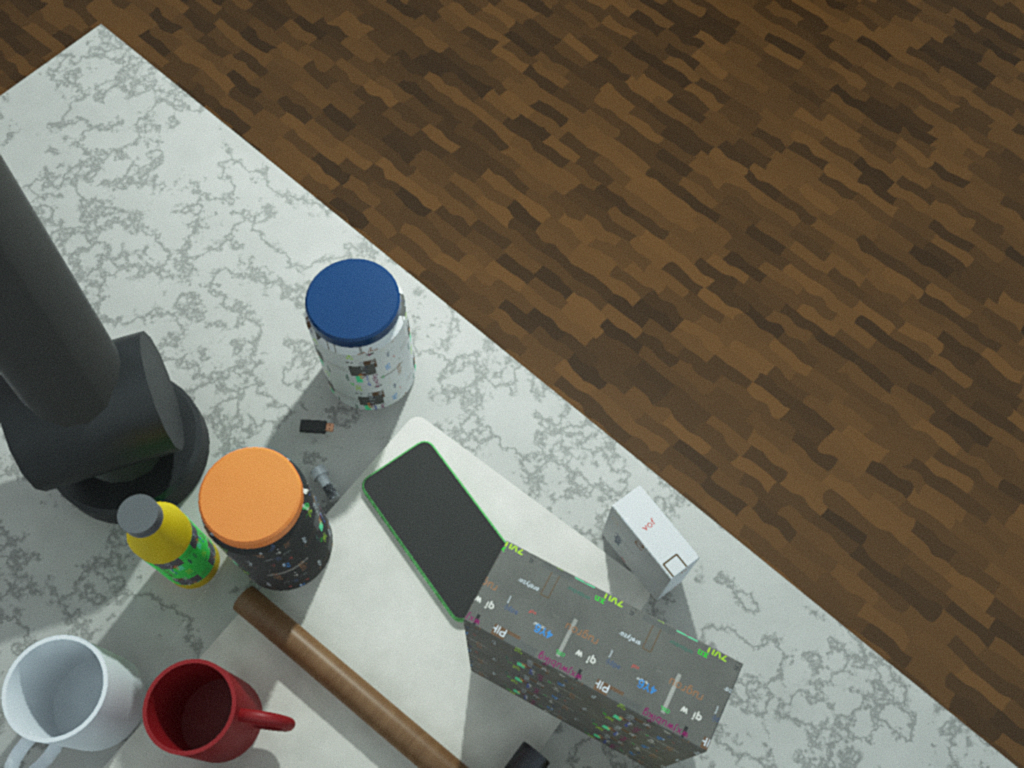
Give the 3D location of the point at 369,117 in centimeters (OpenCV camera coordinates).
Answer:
(-29.5, -55.2, 207.9)

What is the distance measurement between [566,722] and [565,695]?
0.139 metres

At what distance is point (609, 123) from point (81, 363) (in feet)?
5.035

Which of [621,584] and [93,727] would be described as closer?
[93,727]

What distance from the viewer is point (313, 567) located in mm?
844

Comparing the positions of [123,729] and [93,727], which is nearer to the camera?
[93,727]

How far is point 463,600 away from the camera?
2.819 ft

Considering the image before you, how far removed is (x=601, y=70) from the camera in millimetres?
2139

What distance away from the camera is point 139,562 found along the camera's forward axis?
0.879 metres

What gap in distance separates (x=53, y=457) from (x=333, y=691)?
0.288 metres

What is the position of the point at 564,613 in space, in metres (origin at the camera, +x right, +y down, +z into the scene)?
(0.034, 0.147, 0.641)

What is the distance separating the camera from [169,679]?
30.03 inches

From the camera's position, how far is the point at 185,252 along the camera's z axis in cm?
100.7

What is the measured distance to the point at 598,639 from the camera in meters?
0.635

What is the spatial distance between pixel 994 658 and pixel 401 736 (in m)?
1.242

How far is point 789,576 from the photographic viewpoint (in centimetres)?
170.3

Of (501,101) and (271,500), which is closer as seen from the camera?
(271,500)
